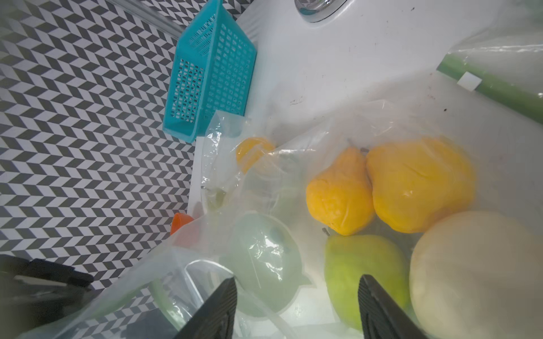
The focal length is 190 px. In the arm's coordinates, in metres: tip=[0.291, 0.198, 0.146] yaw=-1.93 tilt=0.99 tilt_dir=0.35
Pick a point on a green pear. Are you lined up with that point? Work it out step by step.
Green pear: at (361, 264)
Spot straight below the gripper: (357, 261)
Offset right in the picture ≈ 0.002 m
Offset up in the picture ≈ -0.002 m
Picture right, in the arm's axes = (cos(yaw), sin(yaw)) = (cos(-1.93), sin(-1.93)) = (-0.352, -0.936)
Picture up, in the arm's axes = (-sin(yaw), cos(yaw)) = (0.936, -0.352)
Move = offset right × picture right + offset up × picture up = 0.002 × (-0.352, -0.936) + (-0.002) × (0.936, -0.352) = (-0.003, -0.001) m
New position = tip + move = (0.291, 0.198) + (-0.003, -0.001) = (0.288, 0.197) m
Length of the move = √((-0.003)² + (-0.001)²) = 0.003 m
Lined up (within 0.02 m)? 0.003 < 0.02, so yes
